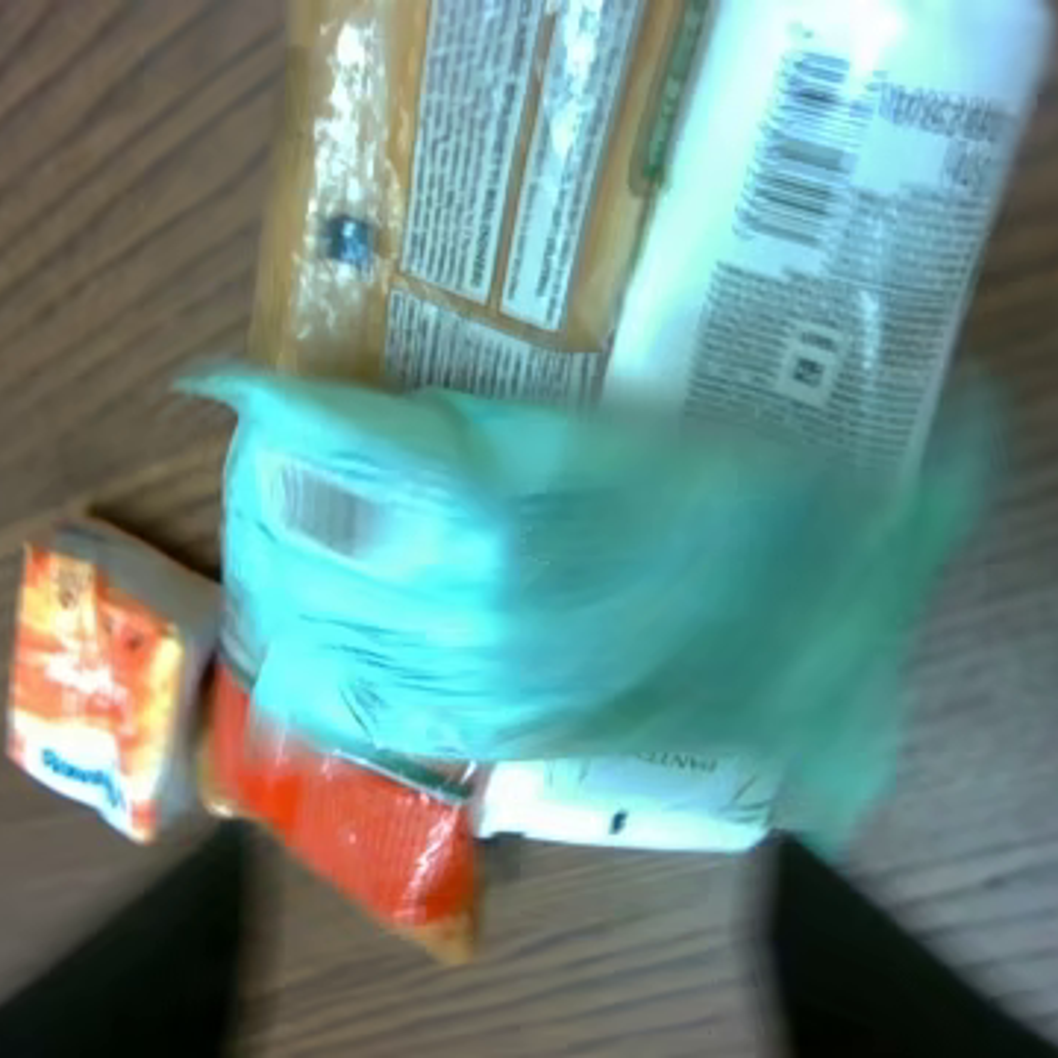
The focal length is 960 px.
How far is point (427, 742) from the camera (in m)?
0.171
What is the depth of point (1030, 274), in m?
0.176
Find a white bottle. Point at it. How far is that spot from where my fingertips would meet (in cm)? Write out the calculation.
Where the fingertips would meet: pixel (509, 874), depth ≈ 9.5 cm
White bottle: pixel (862, 98), depth ≈ 13.4 cm
Forward = object depth - fingertip depth = 13.4 - 9.5 = 3.9 cm
Right of the fingertips ≈ 5.0 cm
Down from the fingertips ≈ -9.5 cm
Straight-line distance = sqrt(forward^2 + right^2 + down^2) = sqrt(3.9^2 + 5.0^2 + (-9.5)^2) = 11.4 cm
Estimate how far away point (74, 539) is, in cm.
24.0
